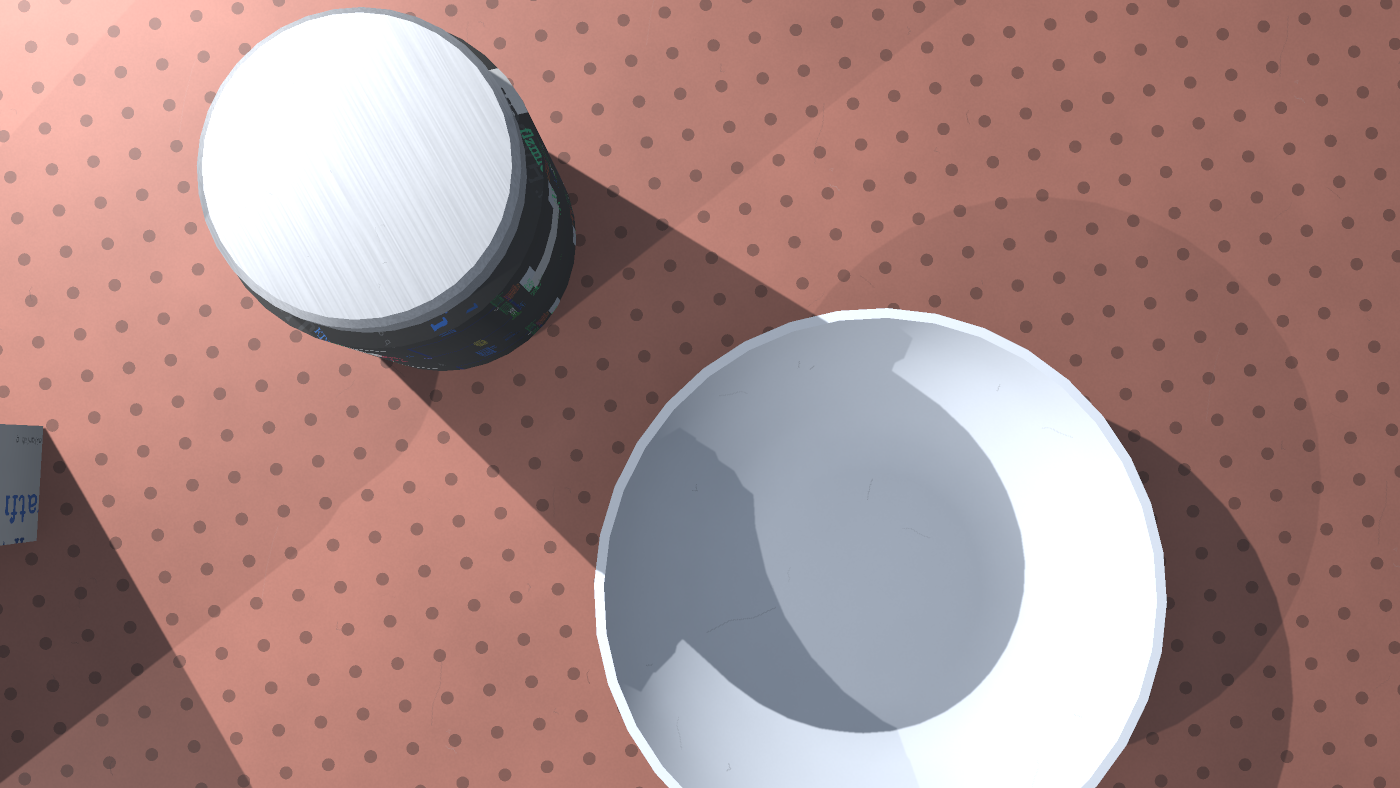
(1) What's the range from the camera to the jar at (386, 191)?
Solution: 33.4 cm
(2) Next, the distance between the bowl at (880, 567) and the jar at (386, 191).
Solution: 20.5 cm
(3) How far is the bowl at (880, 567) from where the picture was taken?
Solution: 44.6 cm
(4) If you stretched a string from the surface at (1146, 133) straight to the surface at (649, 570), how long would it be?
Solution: 21.9 cm
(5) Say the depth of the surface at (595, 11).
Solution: 45.8 cm
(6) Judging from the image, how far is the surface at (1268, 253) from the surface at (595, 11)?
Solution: 23.8 cm
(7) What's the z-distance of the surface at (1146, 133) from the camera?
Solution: 45.7 cm
